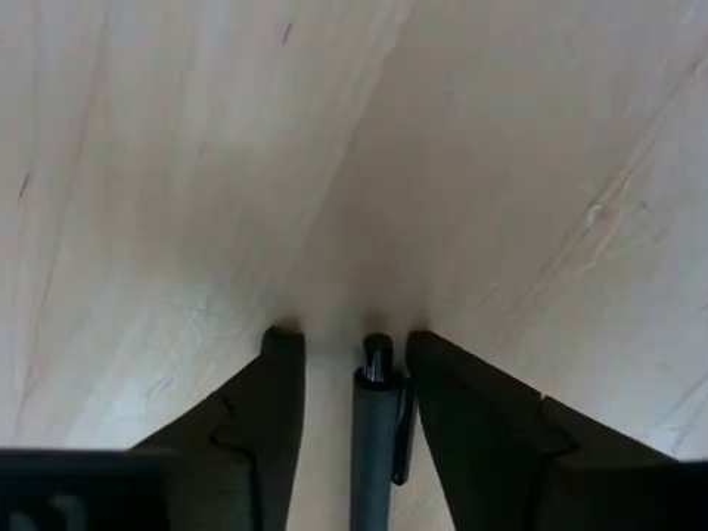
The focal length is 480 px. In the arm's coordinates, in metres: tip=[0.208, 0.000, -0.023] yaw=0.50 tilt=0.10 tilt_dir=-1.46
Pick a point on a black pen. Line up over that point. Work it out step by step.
Black pen: at (375, 441)
Going straight down, the gripper lands at: (349, 354)
Error right in the image ≈ 0.005 m
Error up in the image ≈ -0.011 m
Image right, in the arm's axes = (cos(yaw), sin(yaw)) = (cos(0.50), sin(0.50)) = (0.878, 0.479)
Image up, in the arm's axes = (-sin(yaw), cos(yaw)) = (-0.479, 0.878)
Move = error right × image right + error up × image up = 0.005 × (0.878, 0.479) + (-0.011) × (-0.479, 0.878) = (0.010, -0.007) m
Target = tip + move = (0.208, 0.000) + (0.010, -0.007) = (0.218, -0.007) m
Distance to move = √(0.010² + (-0.007)²) = 0.012 m
Lined up before the move (within 0.02 m)? 0.012 < 0.02, so yes
